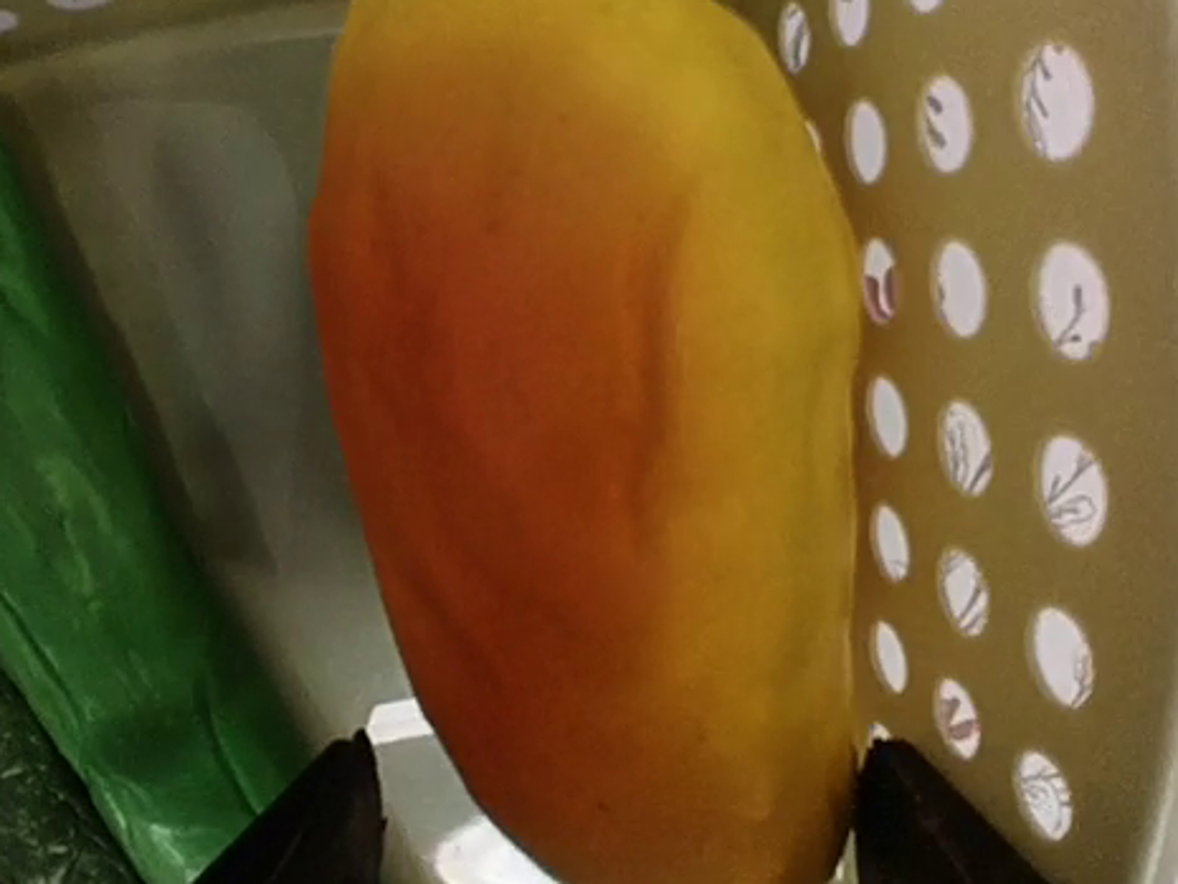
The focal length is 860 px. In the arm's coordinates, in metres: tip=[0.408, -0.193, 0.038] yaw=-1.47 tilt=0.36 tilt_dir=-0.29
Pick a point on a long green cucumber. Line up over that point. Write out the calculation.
Long green cucumber: at (19, 487)
Going straight down, the gripper lands at: (621, 785)
Offset right in the image ≈ -0.075 m
Offset up in the image ≈ 0.035 m
Image right, in the arm's axes = (cos(yaw), sin(yaw)) = (cos(-1.47), sin(-1.47)) = (0.101, -0.995)
Image up, in the arm's axes = (-sin(yaw), cos(yaw)) = (0.995, 0.101)
Move = offset right * image right + offset up * image up = -0.075 * (0.101, -0.995) + 0.035 * (0.995, 0.101) = (0.027, 0.078) m
Goal = tip + move = (0.408, -0.193) + (0.027, 0.078) = (0.435, -0.115) m
Distance to move = sqrt(0.027^2 + 0.078^2) = 0.083 m
Lined up already (within 0.02 m)? 0.083 >= 0.02, so no
